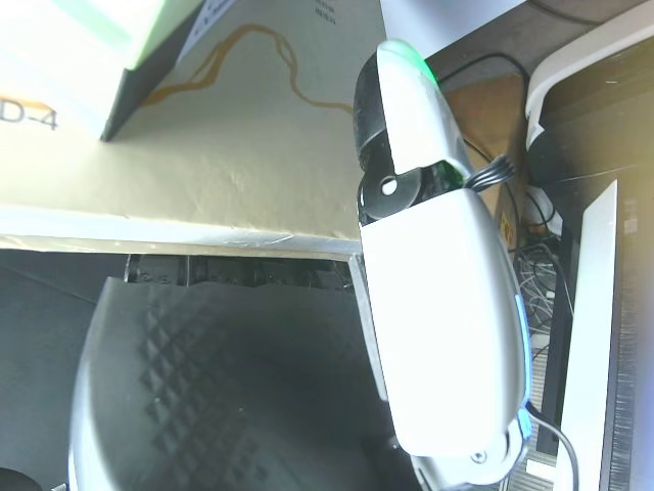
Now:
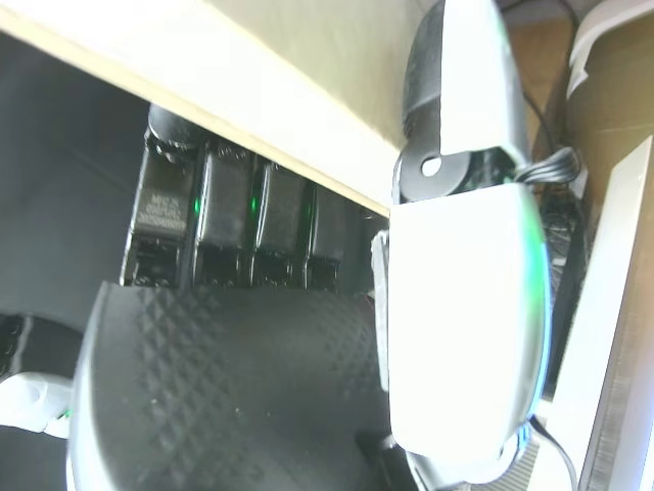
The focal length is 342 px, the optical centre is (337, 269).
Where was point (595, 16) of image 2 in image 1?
[543, 70]
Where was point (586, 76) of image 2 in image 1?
[542, 129]
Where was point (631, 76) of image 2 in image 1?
[586, 127]
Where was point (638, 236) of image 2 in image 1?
[619, 288]
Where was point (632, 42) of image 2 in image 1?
[581, 95]
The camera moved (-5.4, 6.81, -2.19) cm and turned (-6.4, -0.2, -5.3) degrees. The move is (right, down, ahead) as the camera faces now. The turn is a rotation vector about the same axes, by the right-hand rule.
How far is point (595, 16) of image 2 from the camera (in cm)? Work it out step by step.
Same point in image 1: (543, 70)
Lens distortion: too large to triangulate
Depth by eye ≈ 63.1 cm
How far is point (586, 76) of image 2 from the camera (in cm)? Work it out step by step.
Same point in image 1: (542, 129)
Lens distortion: too large to triangulate
Depth by eye ≈ 61.9 cm
